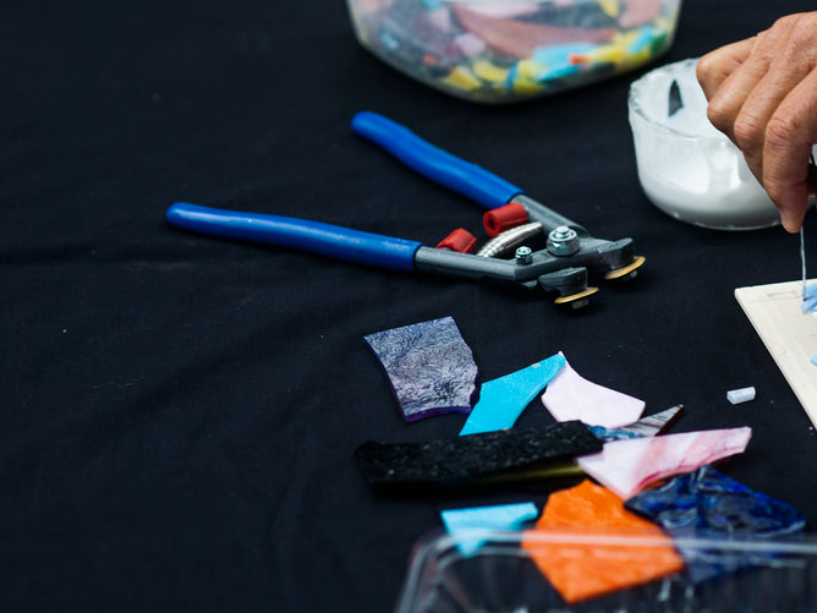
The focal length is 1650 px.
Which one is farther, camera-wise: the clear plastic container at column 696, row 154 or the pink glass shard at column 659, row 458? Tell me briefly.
The clear plastic container, by depth.
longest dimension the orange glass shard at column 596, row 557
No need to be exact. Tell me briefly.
I'd put the orange glass shard at column 596, row 557 at 2 inches.
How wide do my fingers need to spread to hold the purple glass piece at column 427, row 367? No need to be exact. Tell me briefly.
2 inches or so.
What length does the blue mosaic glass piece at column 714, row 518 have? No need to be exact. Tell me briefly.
3 inches end to end.
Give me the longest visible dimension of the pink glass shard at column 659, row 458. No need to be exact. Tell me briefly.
About 3 inches.
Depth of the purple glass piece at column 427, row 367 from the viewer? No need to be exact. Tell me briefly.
29 inches, roughly.
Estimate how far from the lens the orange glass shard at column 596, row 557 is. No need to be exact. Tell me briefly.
Estimated at 24 inches.
